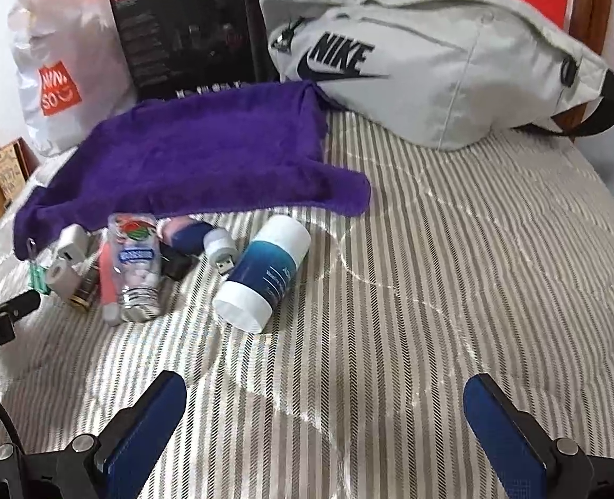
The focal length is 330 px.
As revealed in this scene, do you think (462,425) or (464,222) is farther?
(464,222)

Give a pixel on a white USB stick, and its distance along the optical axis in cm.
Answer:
[220,247], 22.8 cm

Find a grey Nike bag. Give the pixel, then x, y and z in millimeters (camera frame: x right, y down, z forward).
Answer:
(424, 53), at (106, -188, 253)

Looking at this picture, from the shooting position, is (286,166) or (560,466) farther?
(286,166)

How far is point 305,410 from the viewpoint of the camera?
0.168 meters

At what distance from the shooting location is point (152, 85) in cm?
44.5

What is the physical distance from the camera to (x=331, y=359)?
187 mm

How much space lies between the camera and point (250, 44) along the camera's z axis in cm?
40.6

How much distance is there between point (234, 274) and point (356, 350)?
0.288 ft

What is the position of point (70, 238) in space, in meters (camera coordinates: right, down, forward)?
(-0.227, -0.017, 0.254)

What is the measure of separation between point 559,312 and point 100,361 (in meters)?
0.344

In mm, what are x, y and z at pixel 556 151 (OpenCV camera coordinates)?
(327, -142, 327)

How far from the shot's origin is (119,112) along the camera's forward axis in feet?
1.506

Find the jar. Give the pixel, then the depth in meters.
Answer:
(265, 275), 0.195 meters

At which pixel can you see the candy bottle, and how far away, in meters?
[136,265], 0.212 meters

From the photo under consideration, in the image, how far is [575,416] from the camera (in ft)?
0.448

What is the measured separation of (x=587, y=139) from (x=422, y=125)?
34.1 cm

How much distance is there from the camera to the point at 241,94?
0.390 m

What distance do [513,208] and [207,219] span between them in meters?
0.278

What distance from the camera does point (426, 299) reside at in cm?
20.8

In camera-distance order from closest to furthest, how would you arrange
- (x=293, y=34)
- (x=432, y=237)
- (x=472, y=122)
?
(x=432, y=237) < (x=472, y=122) < (x=293, y=34)

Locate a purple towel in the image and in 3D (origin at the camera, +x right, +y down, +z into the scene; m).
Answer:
(212, 159), at (-0.103, -0.099, 0.335)
